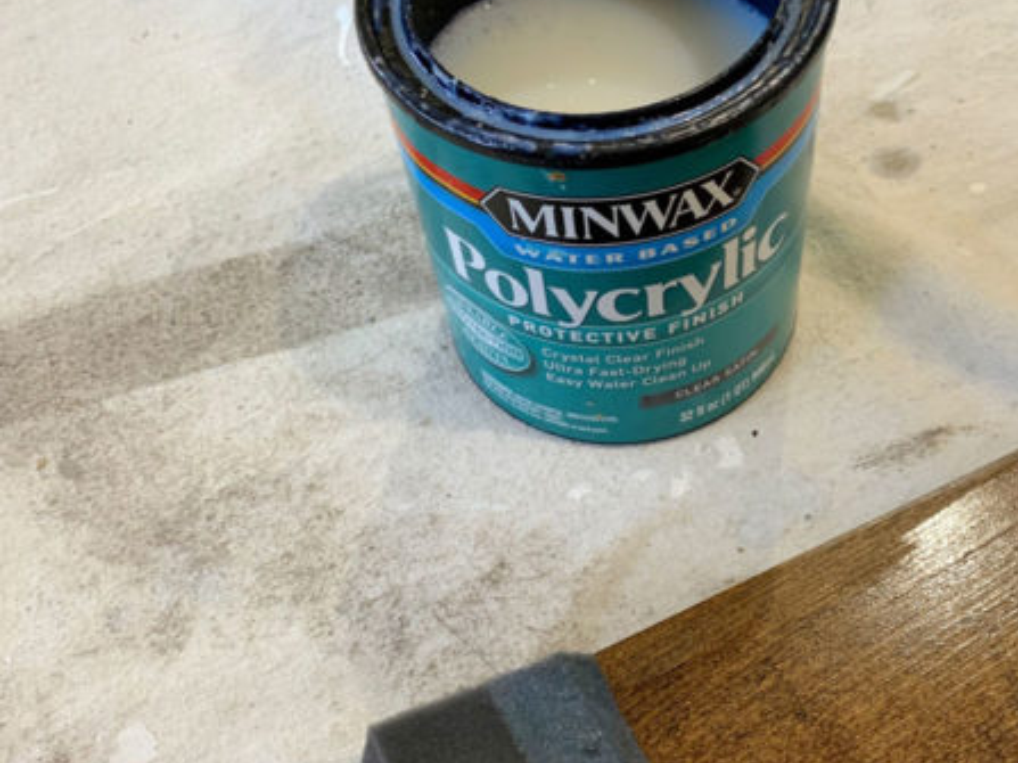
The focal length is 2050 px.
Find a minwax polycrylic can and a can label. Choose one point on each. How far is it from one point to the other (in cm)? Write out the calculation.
Minwax polycrylic can: at (611, 194), depth ≈ 50.8 cm
Can label: at (620, 274), depth ≈ 53.6 cm
Offset in the image plane ≈ 1.9 cm
Depth offset = 53.6 - 50.8 = 2.8 cm
Straight-line distance = sqrt(offset in the image plane^2 + depth offset^2) = sqrt(1.9^2 + 2.8^2) = 3.4 cm
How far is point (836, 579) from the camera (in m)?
0.548
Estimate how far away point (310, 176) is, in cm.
72.2
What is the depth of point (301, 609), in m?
0.602
